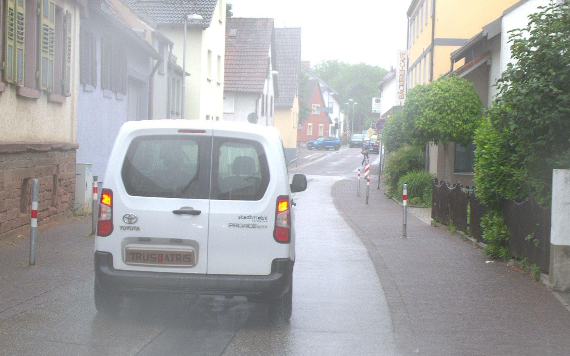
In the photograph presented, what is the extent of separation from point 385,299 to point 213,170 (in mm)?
3329

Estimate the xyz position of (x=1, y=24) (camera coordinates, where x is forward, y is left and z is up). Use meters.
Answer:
(15.79, 3.94, 2.11)

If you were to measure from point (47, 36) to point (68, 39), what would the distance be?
222cm

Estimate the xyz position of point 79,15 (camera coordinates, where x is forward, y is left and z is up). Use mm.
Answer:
(20626, 3724, 2923)

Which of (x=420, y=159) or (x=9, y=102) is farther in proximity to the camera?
(x=420, y=159)

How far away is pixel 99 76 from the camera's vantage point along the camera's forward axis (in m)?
25.6

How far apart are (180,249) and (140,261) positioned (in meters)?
0.35

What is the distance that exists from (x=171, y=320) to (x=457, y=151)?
25154 millimetres

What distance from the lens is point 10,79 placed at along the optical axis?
15936 millimetres

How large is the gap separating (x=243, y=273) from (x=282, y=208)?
0.64m

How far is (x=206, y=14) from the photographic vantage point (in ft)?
155

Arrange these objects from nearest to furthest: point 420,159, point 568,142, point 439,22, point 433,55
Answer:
1. point 568,142
2. point 420,159
3. point 439,22
4. point 433,55

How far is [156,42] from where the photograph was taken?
107 feet

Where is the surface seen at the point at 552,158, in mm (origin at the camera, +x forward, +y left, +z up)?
(13581, -3171, 228)

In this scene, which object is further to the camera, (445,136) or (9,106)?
(445,136)

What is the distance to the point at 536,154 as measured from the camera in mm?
13797

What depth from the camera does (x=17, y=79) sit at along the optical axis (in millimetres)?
16012

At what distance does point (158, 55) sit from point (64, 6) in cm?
1709

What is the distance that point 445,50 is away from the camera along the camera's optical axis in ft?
154

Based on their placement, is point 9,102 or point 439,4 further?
point 439,4

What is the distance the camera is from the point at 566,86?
12848 millimetres

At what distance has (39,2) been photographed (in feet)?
59.1

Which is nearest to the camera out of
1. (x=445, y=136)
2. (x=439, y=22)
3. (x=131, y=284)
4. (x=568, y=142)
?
(x=131, y=284)
